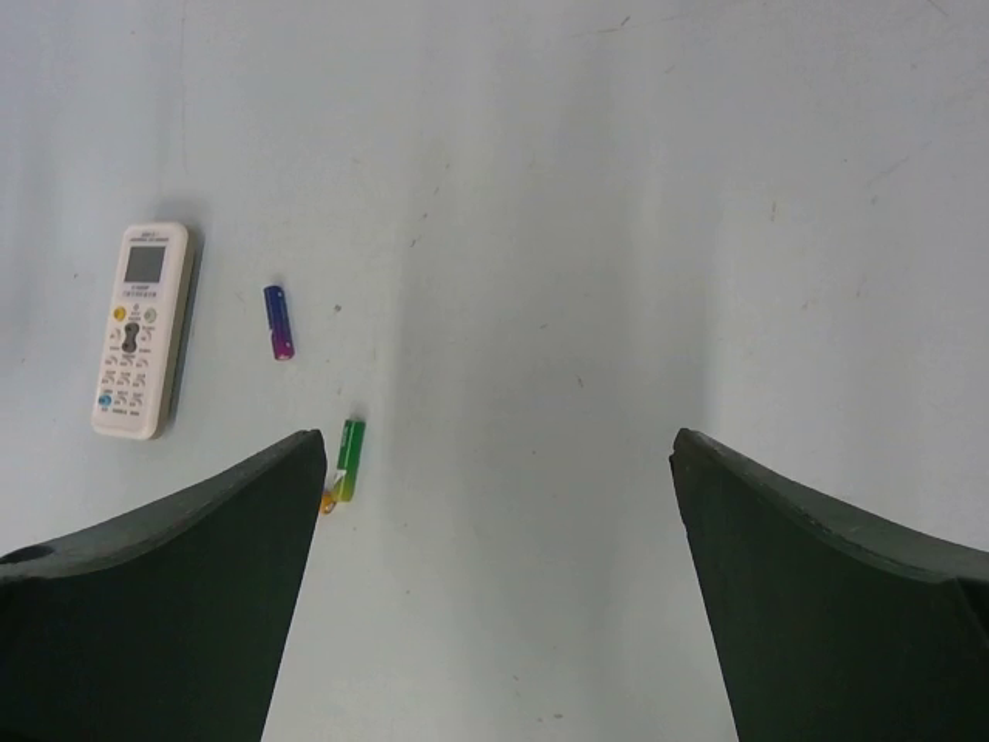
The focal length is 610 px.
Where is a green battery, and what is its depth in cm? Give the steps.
Pixel: (348, 462)
Edges: (340, 501), (355, 419)
Size in pixels = √((355 - 340)² + (501 - 419)²) = 83 px
Physical size ≈ 4.3 cm
Distance = focal length · physical size / size in pixels = 610 · 4.3 / 83 = 31.6 cm
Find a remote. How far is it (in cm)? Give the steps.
Pixel: (142, 339)
Edges: (125, 436), (161, 222)
Size in pixels = √((161 - 125)² + (436 - 222)²) = 217 px
Physical size ≈ 12.8 cm
Distance = focal length · physical size / size in pixels = 610 · 12.8 / 217 = 36.0 cm
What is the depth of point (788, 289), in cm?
26.1
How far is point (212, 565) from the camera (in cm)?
9.4
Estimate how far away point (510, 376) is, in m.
0.298
